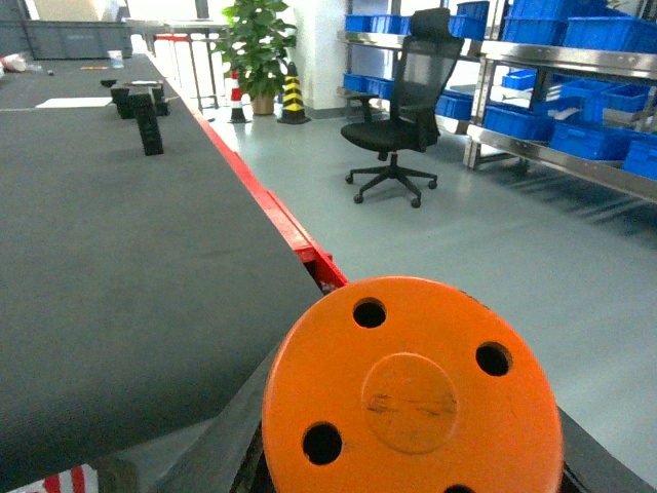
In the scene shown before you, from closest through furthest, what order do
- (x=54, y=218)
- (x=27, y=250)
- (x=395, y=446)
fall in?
1. (x=395, y=446)
2. (x=27, y=250)
3. (x=54, y=218)

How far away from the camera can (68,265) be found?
537mm

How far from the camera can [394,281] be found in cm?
7.0

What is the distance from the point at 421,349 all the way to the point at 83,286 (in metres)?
0.538

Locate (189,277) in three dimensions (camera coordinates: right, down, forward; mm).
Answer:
(-182, 27, 516)

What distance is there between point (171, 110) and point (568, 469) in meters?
1.467

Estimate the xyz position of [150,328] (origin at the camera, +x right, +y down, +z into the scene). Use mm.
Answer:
(-196, 77, 436)

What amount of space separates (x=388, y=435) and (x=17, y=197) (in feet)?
2.902

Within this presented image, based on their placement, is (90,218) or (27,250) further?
(90,218)

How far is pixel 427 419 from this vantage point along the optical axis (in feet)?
0.208

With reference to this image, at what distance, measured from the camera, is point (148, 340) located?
1.377 feet

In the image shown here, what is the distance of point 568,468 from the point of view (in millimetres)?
64

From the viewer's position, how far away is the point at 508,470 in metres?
0.061

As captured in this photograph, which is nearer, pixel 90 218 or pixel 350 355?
pixel 350 355

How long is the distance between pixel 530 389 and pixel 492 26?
3.251 m

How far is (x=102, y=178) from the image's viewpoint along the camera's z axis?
0.815 metres

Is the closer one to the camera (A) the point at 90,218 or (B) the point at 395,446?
(B) the point at 395,446

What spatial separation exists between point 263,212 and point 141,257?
0.678 ft

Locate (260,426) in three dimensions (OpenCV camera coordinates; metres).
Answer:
(-0.012, 0.028, 0.067)

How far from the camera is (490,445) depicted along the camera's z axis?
0.204 ft

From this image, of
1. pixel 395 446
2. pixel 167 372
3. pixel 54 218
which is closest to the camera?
pixel 395 446

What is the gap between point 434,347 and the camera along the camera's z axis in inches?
2.60

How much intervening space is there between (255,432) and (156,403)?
0.370 metres
